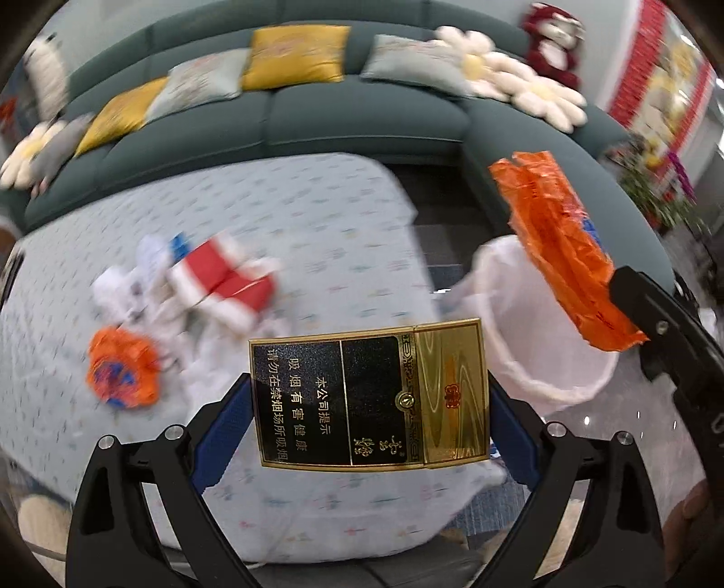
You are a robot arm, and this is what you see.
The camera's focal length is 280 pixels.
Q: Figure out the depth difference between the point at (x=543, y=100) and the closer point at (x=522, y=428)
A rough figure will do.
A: approx. 81 centimetres
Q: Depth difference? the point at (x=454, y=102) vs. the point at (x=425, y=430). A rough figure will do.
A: approx. 78 centimetres
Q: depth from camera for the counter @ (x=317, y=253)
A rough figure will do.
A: approx. 34 centimetres
